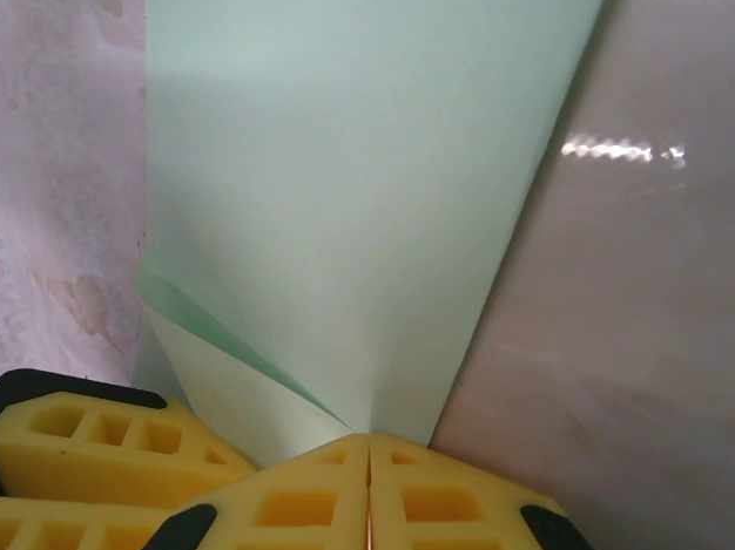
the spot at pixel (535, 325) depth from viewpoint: 6.5 cm
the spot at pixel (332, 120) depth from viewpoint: 7.8 cm
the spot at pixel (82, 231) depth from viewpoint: 15.5 cm
